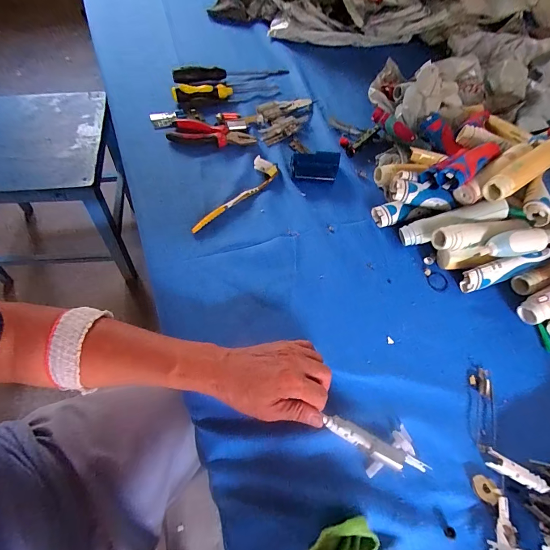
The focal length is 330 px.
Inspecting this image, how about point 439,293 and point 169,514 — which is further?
point 169,514

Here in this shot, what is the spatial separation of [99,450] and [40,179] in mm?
721

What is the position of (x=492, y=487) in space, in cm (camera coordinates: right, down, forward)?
(22.5, 21.9, 33.9)

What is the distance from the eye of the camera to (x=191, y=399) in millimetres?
370

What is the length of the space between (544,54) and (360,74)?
0.372m

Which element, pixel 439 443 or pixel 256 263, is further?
pixel 256 263

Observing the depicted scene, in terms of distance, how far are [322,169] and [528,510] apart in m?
0.496

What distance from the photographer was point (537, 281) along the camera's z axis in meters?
0.448

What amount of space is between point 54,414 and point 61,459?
0.207ft

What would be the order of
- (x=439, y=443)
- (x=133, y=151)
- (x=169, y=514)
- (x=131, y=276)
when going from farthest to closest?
1. (x=131, y=276)
2. (x=169, y=514)
3. (x=133, y=151)
4. (x=439, y=443)

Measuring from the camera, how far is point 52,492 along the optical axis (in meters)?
0.370

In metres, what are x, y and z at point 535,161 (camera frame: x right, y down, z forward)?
(0.355, -0.155, 0.448)

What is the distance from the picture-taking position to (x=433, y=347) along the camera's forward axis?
0.421m

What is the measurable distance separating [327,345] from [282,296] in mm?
87

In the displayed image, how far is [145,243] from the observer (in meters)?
0.475

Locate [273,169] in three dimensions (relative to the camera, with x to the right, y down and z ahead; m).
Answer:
(-0.002, -0.174, 0.545)

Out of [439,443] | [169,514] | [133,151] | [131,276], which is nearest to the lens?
[439,443]

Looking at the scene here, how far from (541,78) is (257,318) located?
0.779 meters

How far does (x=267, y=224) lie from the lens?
1.647 ft

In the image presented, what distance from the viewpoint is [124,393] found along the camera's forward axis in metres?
0.475

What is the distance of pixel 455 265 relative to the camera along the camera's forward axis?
1.532 ft

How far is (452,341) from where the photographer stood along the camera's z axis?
1.397 ft

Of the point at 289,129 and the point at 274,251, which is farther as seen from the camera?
the point at 289,129
